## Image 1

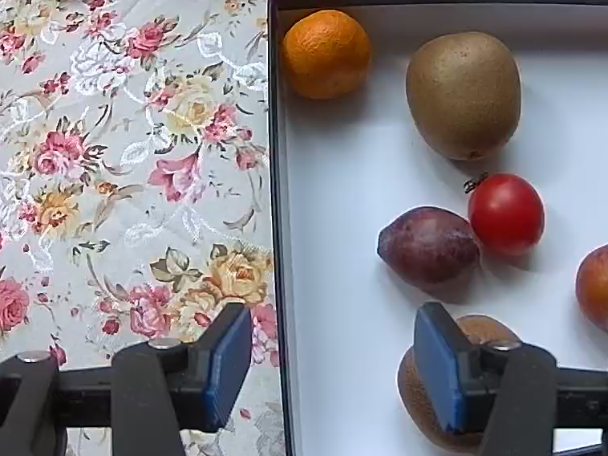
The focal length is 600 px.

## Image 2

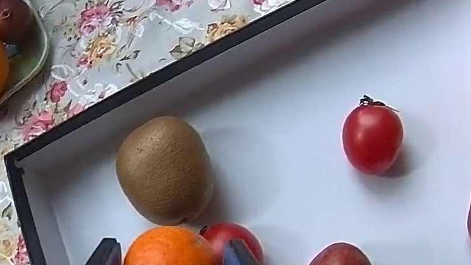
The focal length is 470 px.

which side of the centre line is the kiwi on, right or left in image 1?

right

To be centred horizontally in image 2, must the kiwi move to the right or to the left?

right

